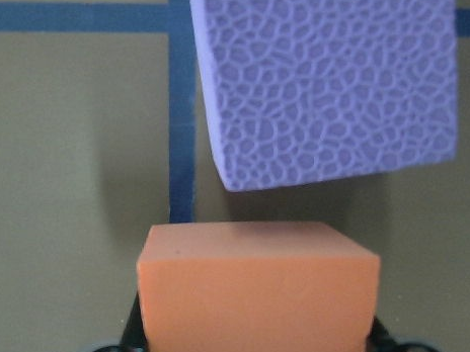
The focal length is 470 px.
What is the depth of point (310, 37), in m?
0.108
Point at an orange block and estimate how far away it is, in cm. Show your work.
Location: (258, 309)
Opposite edges: (145, 331), (368, 331)
Span in pixels = 368 - 145 = 223 px
Actual span ≈ 5.6 cm
Depth = focal length × actual span / span in pixels = 470 × 5.6 / 223 = 11.8 cm
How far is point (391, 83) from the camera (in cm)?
11.1
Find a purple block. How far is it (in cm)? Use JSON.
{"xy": [325, 53], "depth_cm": 10.9}
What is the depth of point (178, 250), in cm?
12.3
